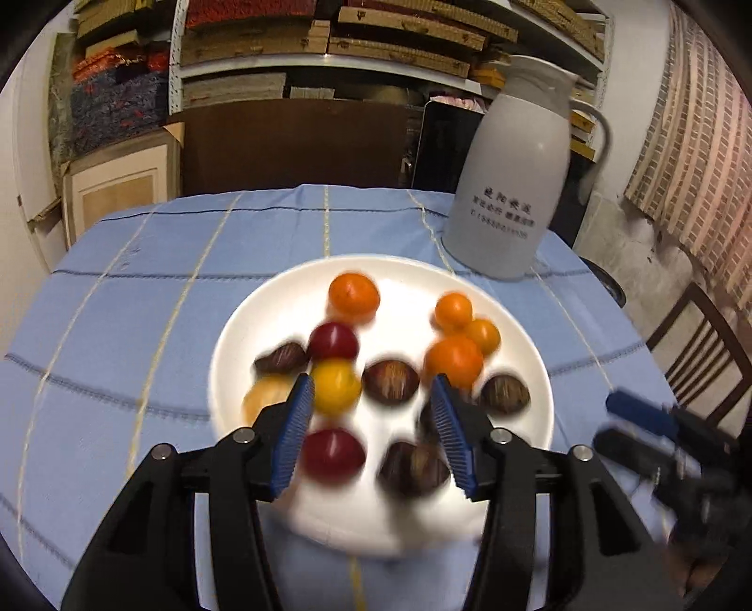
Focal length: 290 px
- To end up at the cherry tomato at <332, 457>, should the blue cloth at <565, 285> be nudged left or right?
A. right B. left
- B
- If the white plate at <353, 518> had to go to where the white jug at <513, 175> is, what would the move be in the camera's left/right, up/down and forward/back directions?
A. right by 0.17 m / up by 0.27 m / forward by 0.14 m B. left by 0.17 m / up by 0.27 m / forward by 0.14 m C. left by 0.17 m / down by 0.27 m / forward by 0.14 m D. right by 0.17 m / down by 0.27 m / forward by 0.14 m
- A
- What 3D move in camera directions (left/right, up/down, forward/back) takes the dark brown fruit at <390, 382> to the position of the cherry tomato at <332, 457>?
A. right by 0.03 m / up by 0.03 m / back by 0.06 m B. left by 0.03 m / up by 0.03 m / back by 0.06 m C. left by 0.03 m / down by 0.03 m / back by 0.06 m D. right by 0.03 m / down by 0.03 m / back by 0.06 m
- C
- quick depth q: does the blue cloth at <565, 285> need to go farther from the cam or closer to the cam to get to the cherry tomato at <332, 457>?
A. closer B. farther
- A
